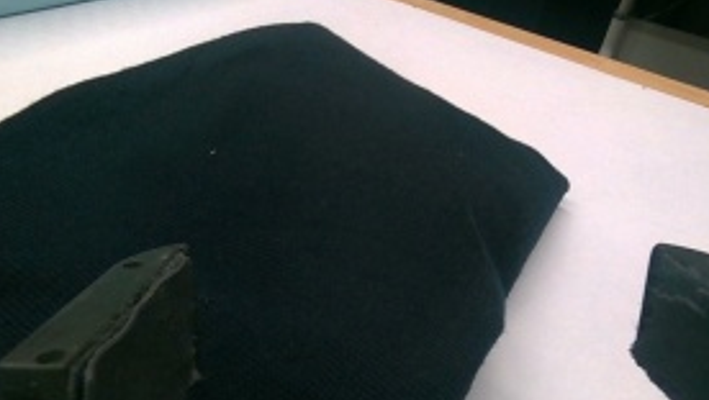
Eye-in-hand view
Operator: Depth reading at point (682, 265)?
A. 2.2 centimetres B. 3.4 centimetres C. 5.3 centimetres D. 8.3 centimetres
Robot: D.
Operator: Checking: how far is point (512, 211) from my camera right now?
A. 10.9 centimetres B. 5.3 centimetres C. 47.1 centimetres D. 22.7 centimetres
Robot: D.
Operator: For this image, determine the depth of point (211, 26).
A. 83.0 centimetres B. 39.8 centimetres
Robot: B.
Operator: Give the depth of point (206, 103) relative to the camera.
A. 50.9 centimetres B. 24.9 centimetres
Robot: B.
